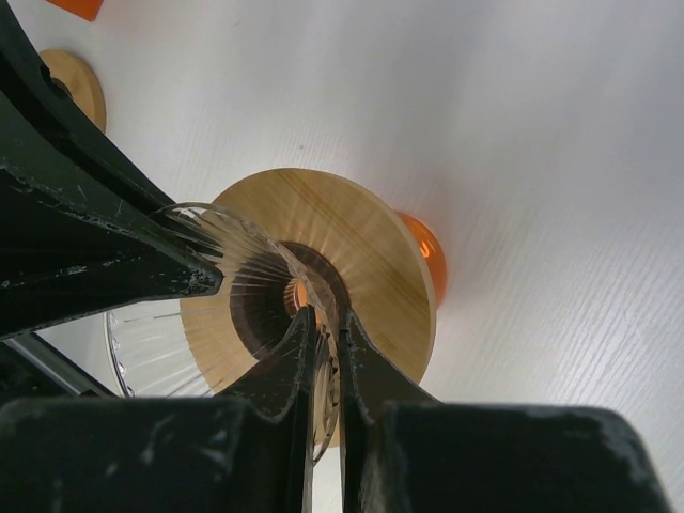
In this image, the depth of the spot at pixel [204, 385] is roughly 0.194m.
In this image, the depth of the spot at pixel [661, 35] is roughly 0.221m.
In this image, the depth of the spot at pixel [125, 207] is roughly 0.117m.
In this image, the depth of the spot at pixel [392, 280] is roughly 0.156m.
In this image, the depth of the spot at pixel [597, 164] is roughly 0.240m.
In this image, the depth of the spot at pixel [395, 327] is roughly 0.158m.
